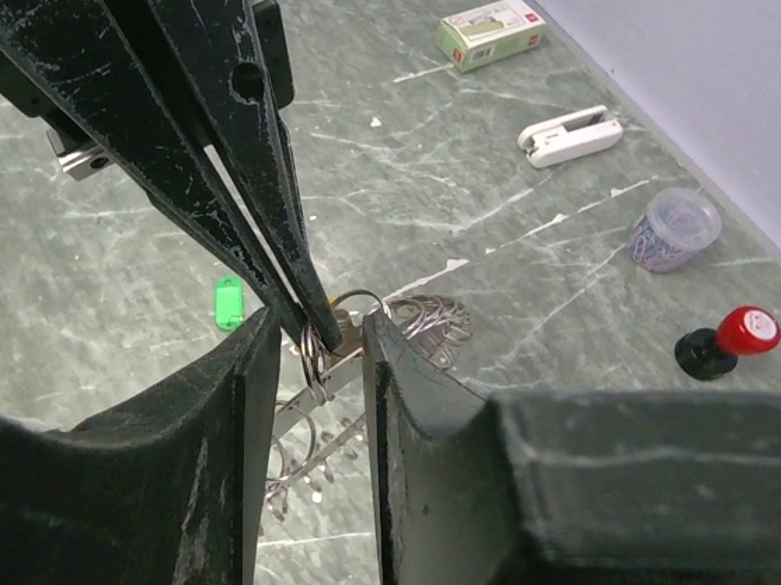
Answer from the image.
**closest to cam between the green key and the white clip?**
green key

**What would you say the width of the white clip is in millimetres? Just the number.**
43

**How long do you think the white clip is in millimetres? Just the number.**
102

